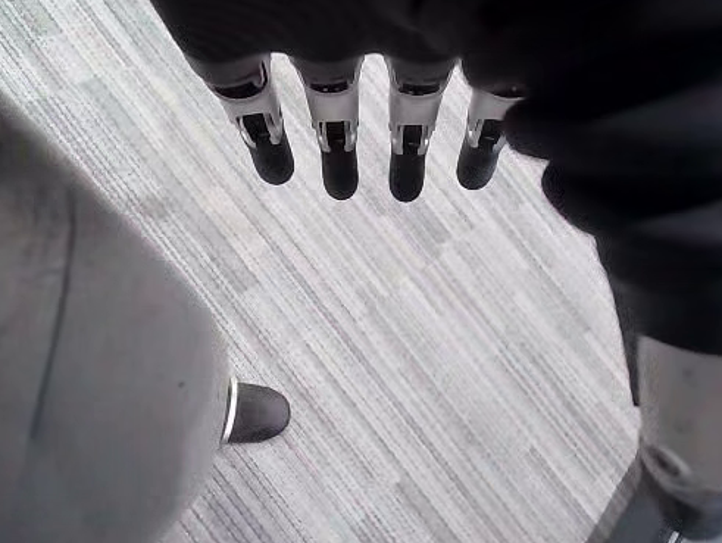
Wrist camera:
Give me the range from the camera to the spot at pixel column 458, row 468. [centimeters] 59.2 centimeters
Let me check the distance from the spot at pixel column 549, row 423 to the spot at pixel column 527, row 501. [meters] 0.121 meters
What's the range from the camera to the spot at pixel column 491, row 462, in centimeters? 60.9 centimeters
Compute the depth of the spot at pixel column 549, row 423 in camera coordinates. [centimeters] 66.1 centimeters
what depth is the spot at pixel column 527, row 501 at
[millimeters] 606 millimeters
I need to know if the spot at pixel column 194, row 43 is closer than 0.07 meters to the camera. nope
